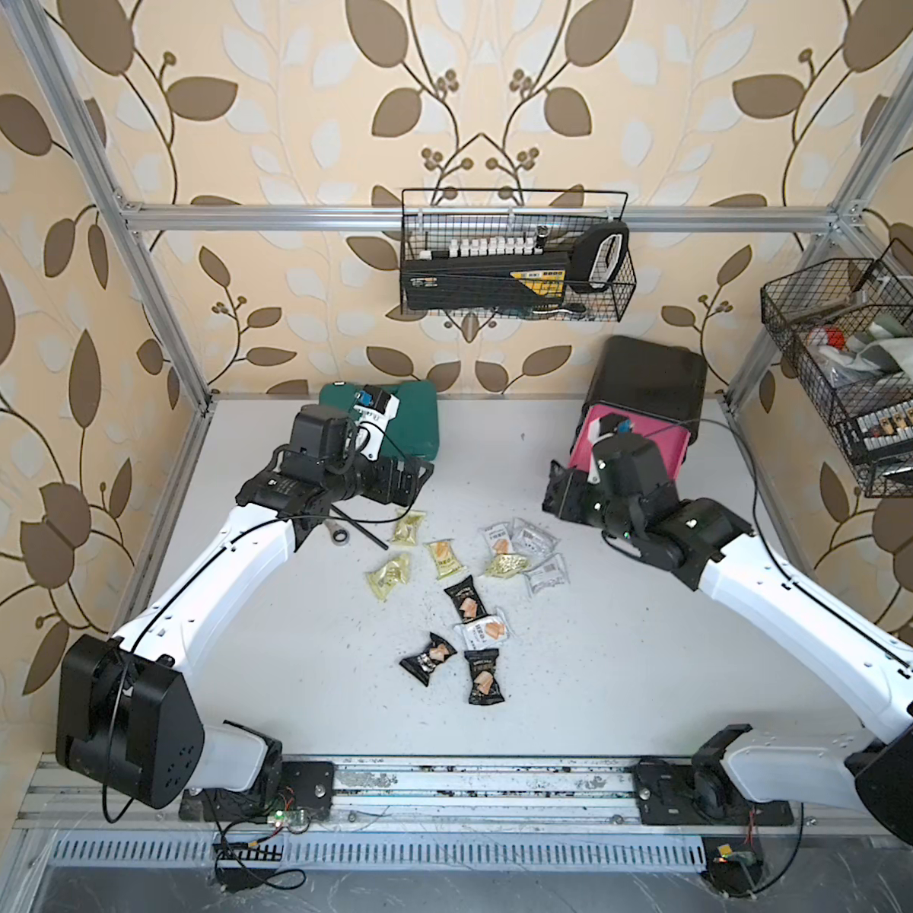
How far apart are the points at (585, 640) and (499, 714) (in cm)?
18.3
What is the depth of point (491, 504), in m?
1.06
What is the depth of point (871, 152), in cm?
84.2
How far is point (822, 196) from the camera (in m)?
0.91
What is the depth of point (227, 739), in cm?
57.4
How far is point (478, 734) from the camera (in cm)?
80.6
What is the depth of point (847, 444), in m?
0.72
